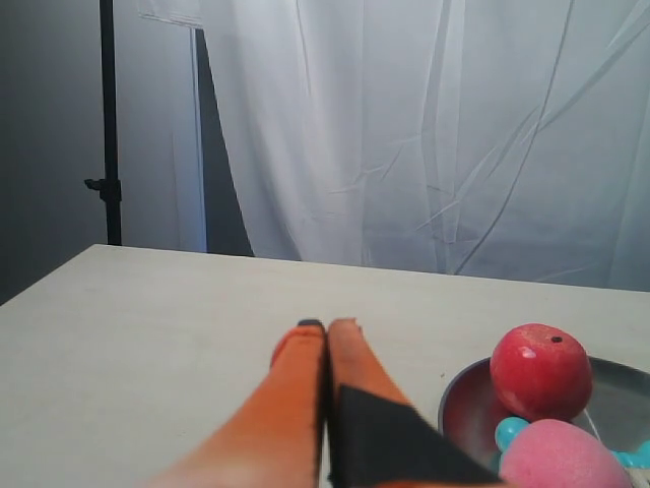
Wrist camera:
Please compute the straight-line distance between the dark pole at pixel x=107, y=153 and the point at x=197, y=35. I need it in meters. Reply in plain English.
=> The estimated distance from the point at x=197, y=35 to the dark pole at pixel x=107, y=153 is 0.245m.
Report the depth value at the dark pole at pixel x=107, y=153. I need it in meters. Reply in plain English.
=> The camera sees the dark pole at pixel x=107, y=153 at a depth of 0.758m.
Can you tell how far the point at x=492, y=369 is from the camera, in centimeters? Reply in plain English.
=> Looking through the camera, the point at x=492, y=369 is about 42.9cm away.
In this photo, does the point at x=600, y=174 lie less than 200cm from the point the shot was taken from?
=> Yes
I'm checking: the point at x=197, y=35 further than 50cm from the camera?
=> Yes
